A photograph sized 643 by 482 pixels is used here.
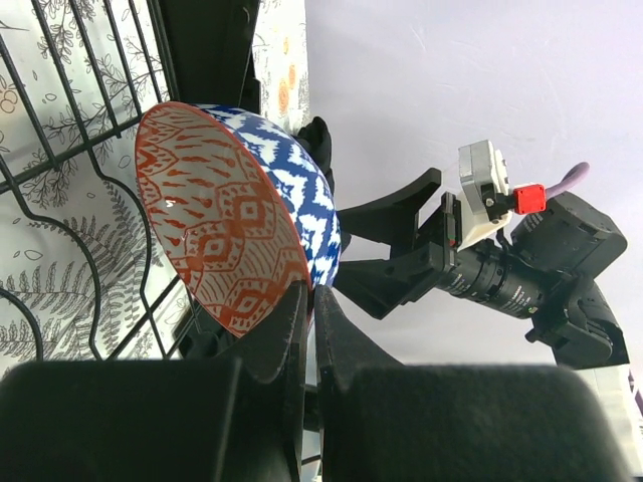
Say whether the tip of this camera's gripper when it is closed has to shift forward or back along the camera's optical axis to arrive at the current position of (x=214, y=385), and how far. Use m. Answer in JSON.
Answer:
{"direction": "back", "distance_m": 0.117}

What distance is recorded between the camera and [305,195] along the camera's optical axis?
14.0 cm

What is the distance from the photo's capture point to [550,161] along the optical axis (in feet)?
1.85

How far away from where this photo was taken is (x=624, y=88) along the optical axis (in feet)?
1.62

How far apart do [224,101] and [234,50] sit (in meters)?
0.03

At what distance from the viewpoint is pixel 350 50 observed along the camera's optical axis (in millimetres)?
541

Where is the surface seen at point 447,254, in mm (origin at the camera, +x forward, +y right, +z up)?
(303, 103, -8)

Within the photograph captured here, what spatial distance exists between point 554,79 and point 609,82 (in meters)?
0.06

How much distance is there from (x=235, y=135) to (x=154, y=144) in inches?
1.95

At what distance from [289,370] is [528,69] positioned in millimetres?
575

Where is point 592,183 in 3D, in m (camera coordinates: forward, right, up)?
(0.565, 0.404, 0.089)

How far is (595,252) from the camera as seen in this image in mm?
316

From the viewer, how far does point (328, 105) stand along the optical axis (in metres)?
0.59

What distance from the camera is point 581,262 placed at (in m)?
0.33

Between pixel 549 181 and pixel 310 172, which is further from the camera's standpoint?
pixel 549 181

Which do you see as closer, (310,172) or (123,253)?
(310,172)

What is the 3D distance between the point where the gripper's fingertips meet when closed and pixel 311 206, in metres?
0.03

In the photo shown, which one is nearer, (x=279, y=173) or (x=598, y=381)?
(x=279, y=173)

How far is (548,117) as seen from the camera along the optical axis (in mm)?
532

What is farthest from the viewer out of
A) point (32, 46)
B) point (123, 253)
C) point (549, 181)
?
point (549, 181)

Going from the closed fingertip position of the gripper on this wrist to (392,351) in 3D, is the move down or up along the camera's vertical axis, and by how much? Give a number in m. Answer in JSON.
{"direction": "down", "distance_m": 0.222}

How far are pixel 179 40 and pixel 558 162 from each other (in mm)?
560

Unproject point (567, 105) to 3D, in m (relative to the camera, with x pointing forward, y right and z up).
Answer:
(0.518, 0.338, 0.185)

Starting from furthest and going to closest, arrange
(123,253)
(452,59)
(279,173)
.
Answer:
(452,59) > (123,253) > (279,173)

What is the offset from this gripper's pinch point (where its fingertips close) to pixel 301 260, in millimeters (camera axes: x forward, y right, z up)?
(-11, -3, 12)

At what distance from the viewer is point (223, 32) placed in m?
0.18

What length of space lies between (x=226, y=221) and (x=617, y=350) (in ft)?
1.22
